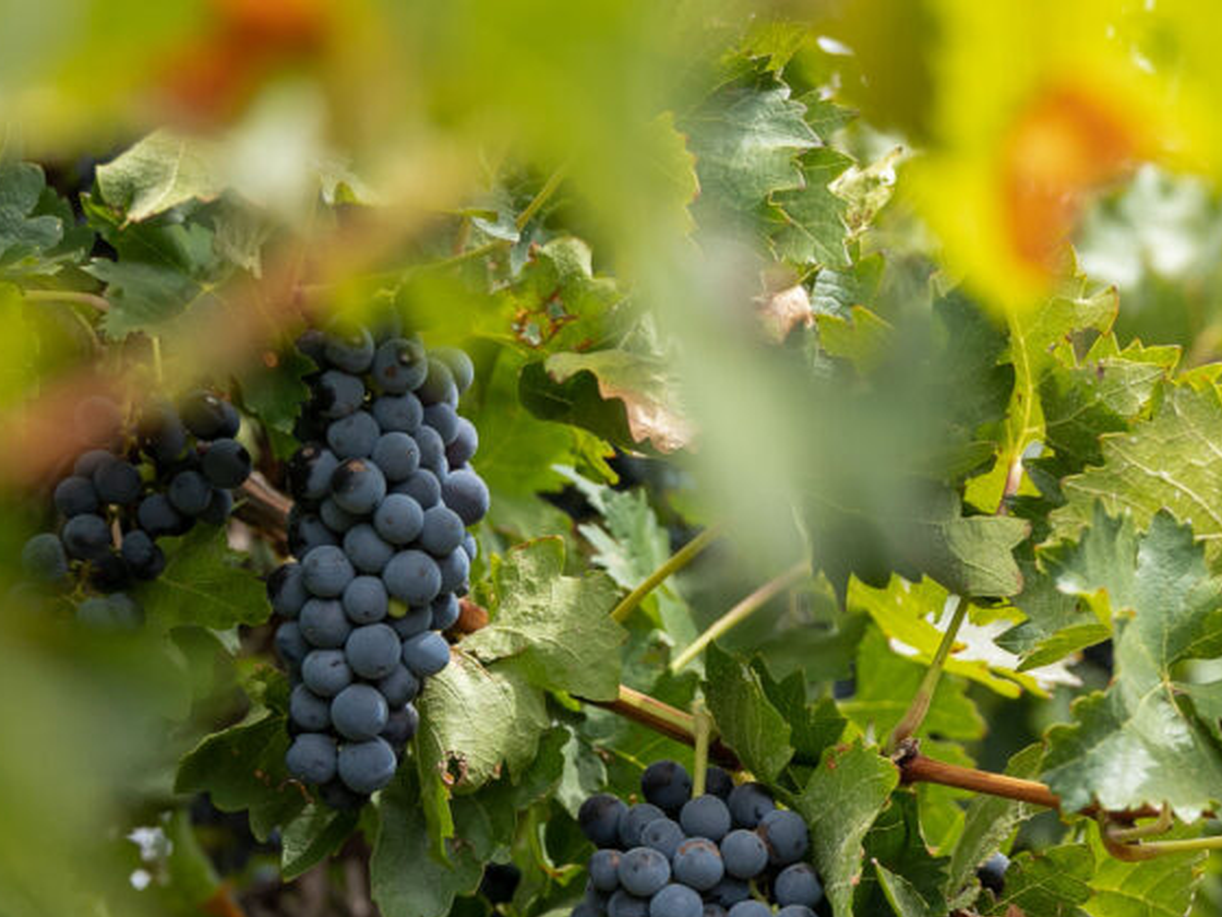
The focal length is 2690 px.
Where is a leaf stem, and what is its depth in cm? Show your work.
Pixel: (930, 677)
Endpoints: (893, 752), (963, 597)
Span in pixels = sqrt((963 - 893)**2 + (752 - 597)**2) = 170 px
Physical span ~ 4.5 cm
Distance from the camera = focal length * physical span / span in pixels = 2690 * 4.5 / 170 = 71.2 cm
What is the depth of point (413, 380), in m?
0.69
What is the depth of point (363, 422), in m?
0.69
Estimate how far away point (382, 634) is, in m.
0.68
